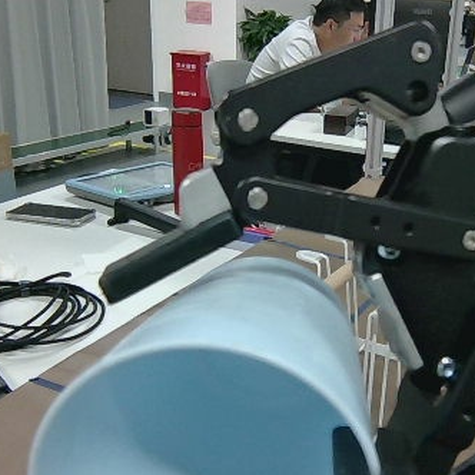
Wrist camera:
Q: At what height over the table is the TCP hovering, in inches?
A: 12 in.
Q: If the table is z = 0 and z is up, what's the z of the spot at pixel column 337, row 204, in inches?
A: 14 in.
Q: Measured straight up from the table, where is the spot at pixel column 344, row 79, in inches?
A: 15 in.
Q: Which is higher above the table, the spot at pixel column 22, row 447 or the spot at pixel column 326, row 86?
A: The spot at pixel column 326, row 86.
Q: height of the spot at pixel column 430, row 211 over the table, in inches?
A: 14 in.
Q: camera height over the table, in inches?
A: 16 in.
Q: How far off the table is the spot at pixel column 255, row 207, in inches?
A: 14 in.
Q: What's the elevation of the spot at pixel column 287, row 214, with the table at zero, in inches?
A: 14 in.
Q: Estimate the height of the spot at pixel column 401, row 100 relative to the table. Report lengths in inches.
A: 15 in.
